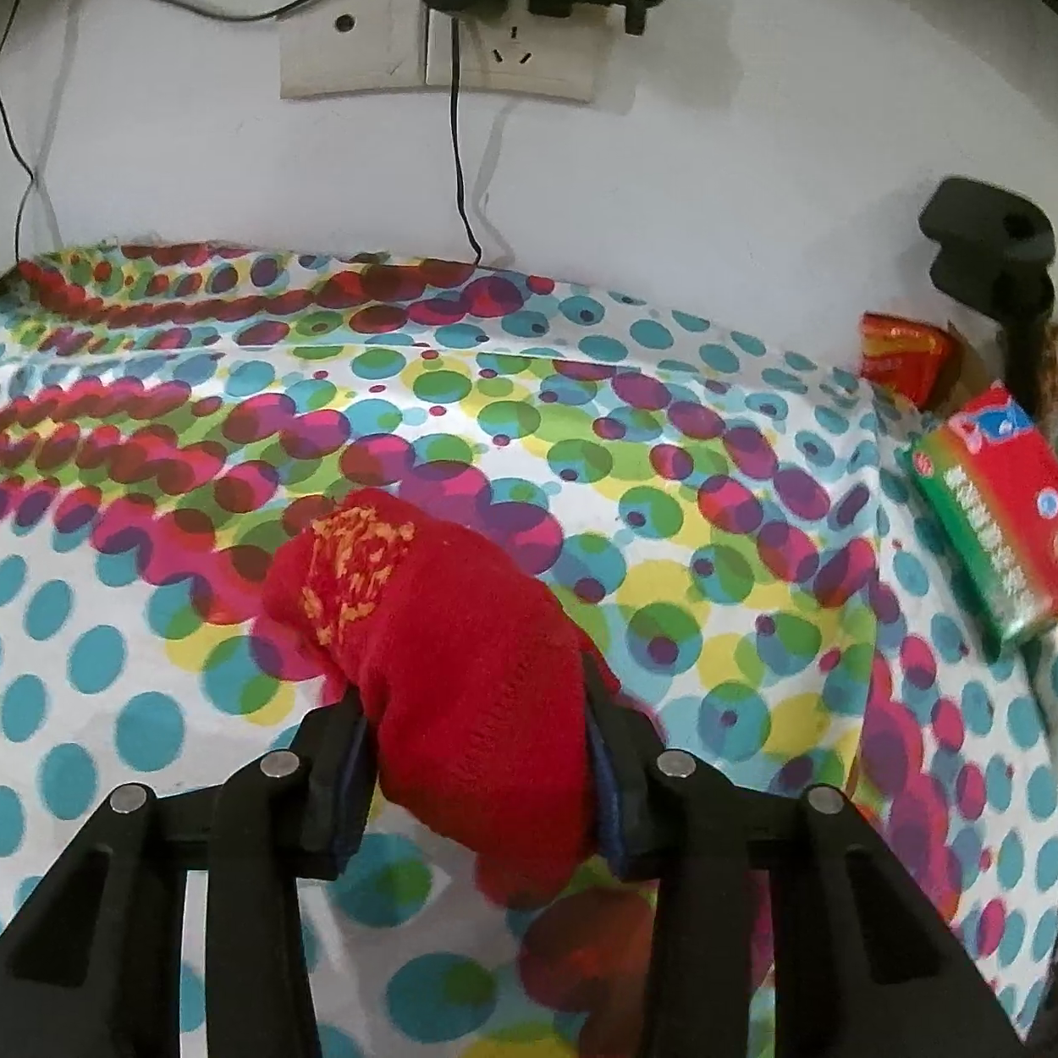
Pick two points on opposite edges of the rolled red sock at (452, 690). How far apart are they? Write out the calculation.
Real size ≈ 4.6 cm
Edges: (376, 754), (559, 603)
Apparent size = √((559 - 376)² + (754 - 603)²) = 237 px
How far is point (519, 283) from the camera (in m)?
0.266
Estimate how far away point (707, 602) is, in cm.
15.5
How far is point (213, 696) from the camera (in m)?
0.128
